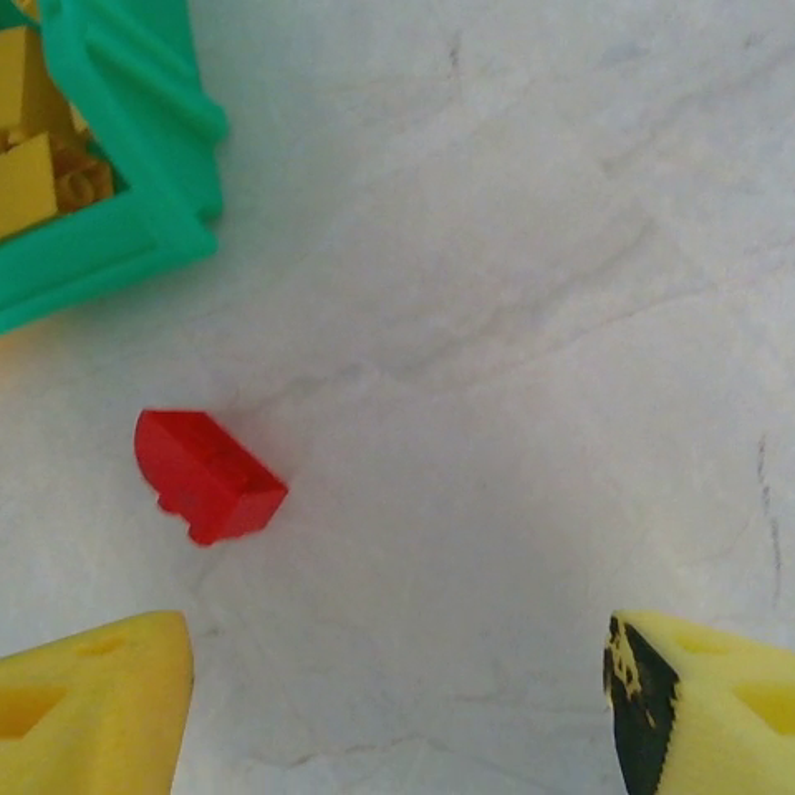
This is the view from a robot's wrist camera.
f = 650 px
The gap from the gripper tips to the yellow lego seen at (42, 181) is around 223 millimetres.
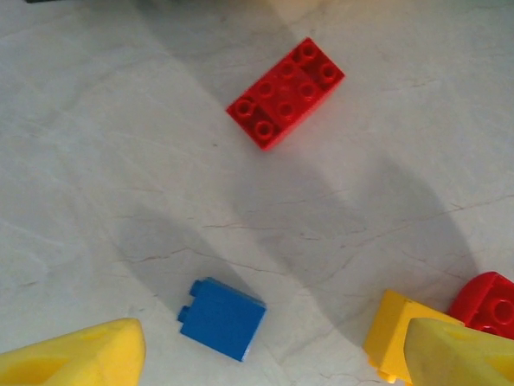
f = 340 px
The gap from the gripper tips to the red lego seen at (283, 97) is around 136 millimetres.
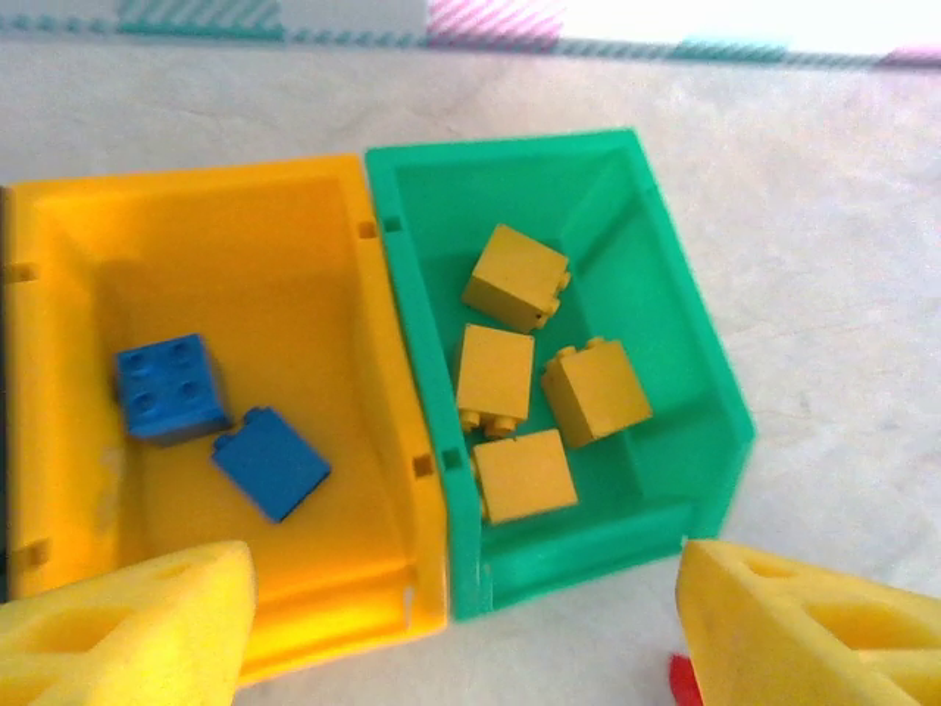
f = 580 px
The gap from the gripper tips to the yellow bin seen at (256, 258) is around 202 millimetres.
